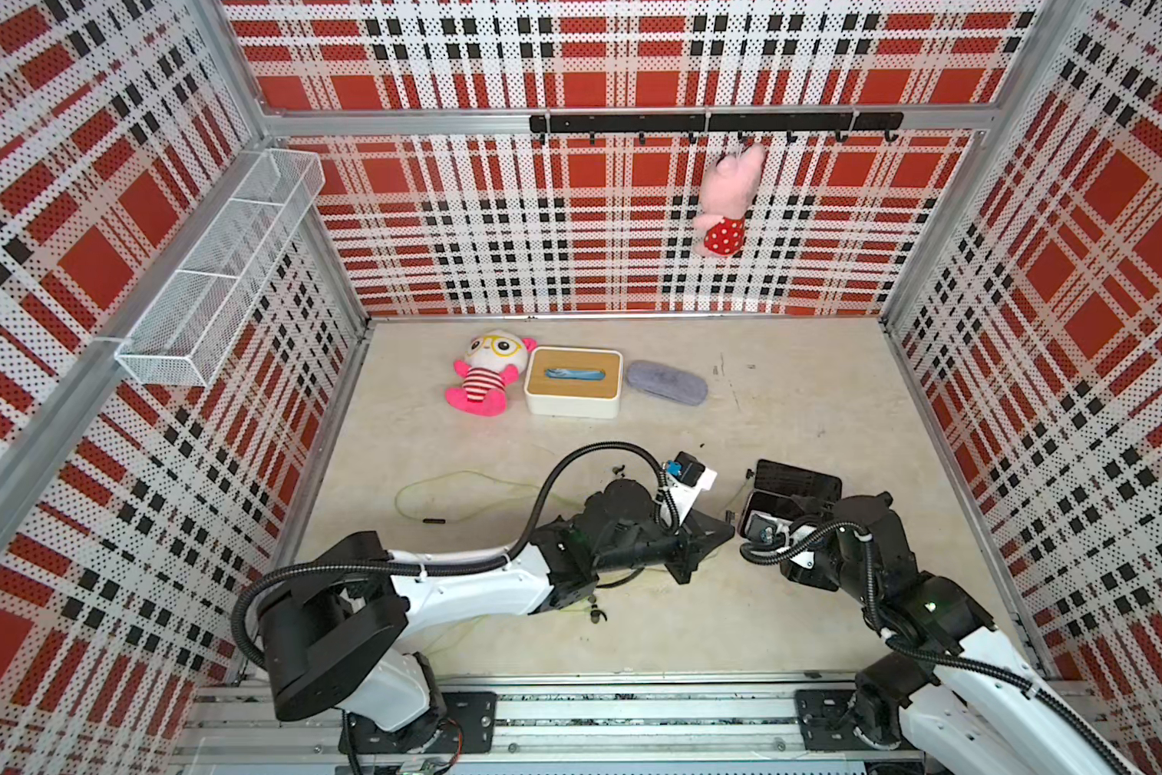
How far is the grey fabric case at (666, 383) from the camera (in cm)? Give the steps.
Edges: (626, 372), (705, 394)
True span ≈ 15.8 cm
Span in pixels = √((705 - 626)² + (394 - 372)²) = 82 px
Focal length ≈ 560 px
Distance from the camera = focal length × true span / span in pixels = 560 × 15.8 / 82 = 107.9 cm
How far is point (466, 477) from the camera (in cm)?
99.5
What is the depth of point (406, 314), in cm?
128.1
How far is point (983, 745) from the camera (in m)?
0.568
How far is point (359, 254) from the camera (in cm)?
114.2
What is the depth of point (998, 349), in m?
0.950
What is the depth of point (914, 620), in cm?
55.0
